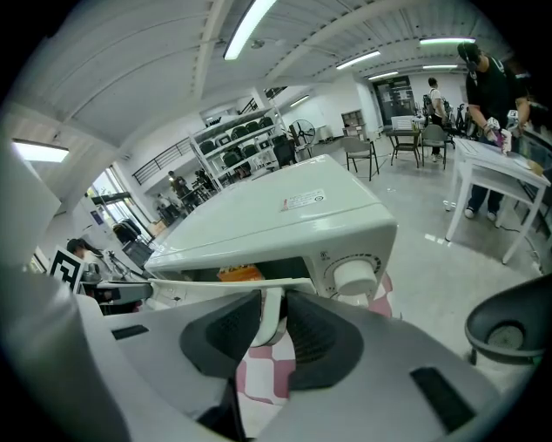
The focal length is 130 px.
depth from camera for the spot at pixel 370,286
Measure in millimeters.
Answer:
I'd estimate 90 mm.
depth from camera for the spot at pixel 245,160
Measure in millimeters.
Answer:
I'd estimate 2464 mm.
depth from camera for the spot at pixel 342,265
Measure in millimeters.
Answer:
I'd estimate 101 mm.
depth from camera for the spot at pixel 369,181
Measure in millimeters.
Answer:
I'd estimate 1920 mm.
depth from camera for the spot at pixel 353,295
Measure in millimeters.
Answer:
I'd estimate 103 mm.
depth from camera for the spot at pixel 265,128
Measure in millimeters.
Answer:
I'd estimate 2513 mm.
